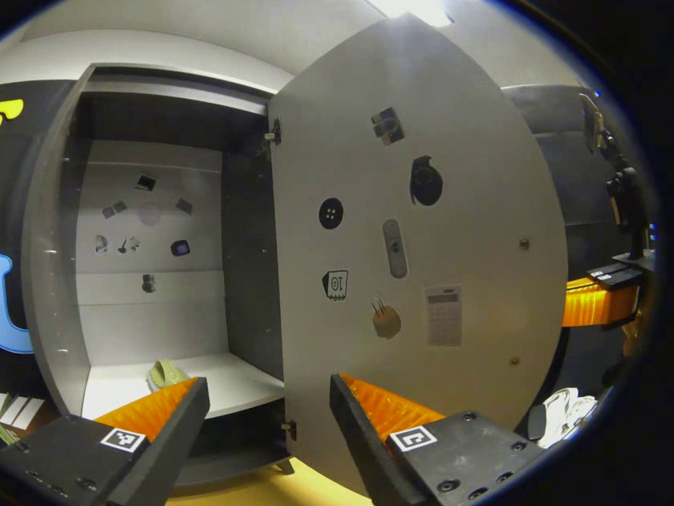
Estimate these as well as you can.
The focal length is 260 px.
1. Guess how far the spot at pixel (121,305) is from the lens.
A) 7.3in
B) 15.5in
B) 15.5in
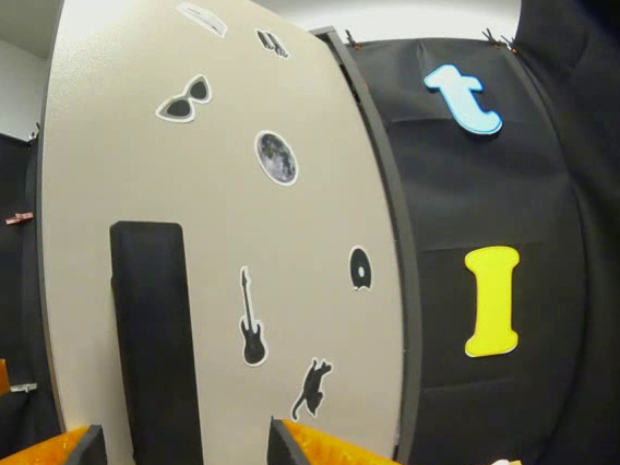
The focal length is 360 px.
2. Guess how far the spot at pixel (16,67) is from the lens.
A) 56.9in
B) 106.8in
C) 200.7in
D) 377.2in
A) 56.9in
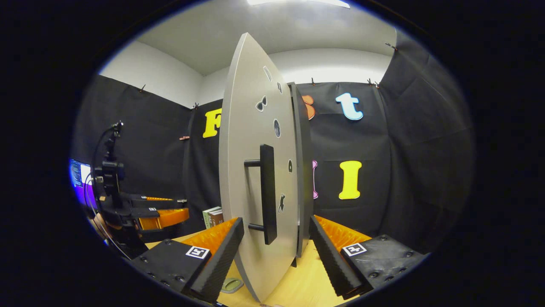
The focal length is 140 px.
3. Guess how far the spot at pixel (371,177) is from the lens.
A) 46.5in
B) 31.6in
B) 31.6in
